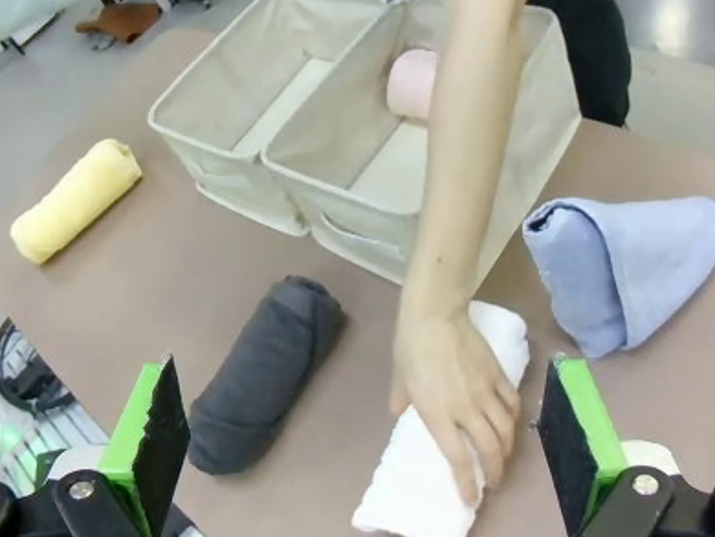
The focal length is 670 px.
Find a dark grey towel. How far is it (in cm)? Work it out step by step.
Position in the image: (285, 343)
Edges: (201, 470), (322, 288)
Size in the image = √((322 − 201)² + (470 − 288)²) = 219 px
Real size ≈ 20.9 cm
Depth = focal length × real size ÷ size in the image = 670 × 20.9 ÷ 219 = 63.9 cm
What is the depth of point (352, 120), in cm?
76.3
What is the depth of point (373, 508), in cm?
47.8
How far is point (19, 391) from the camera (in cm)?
95.5
